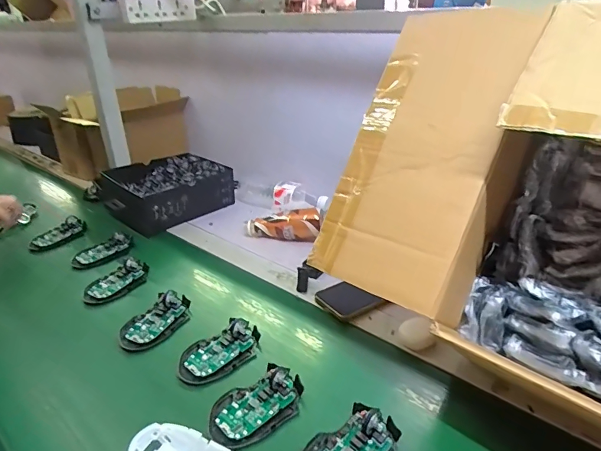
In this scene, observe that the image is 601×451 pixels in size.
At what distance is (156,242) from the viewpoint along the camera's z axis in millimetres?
856

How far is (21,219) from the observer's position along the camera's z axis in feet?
3.007

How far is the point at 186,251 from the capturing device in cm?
84.1

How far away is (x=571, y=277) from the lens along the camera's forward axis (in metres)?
0.447

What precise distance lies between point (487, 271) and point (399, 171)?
165 millimetres

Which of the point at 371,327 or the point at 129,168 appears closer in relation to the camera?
the point at 371,327

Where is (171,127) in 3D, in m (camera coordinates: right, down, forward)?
(-0.330, -0.250, 1.073)

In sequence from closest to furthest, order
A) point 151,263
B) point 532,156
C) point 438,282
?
point 438,282 → point 532,156 → point 151,263

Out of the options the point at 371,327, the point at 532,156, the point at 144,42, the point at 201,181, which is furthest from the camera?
the point at 144,42

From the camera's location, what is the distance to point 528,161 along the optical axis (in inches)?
19.37

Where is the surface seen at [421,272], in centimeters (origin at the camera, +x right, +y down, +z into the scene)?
(12.2, 4.7, 43.2)

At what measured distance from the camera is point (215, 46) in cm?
101.4

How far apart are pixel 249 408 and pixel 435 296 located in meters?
0.241

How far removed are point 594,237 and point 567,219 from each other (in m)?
0.030

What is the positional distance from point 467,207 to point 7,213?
888mm

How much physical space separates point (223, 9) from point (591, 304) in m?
0.917

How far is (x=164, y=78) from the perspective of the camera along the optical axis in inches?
46.55

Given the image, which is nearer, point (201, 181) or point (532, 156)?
point (532, 156)

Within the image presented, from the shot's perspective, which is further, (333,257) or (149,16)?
(149,16)

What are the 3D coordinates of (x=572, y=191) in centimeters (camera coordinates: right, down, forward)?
(29.5, -3.7, 46.7)

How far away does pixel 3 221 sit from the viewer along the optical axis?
2.823 feet

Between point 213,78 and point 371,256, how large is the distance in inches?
30.08

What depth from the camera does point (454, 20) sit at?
0.473 m
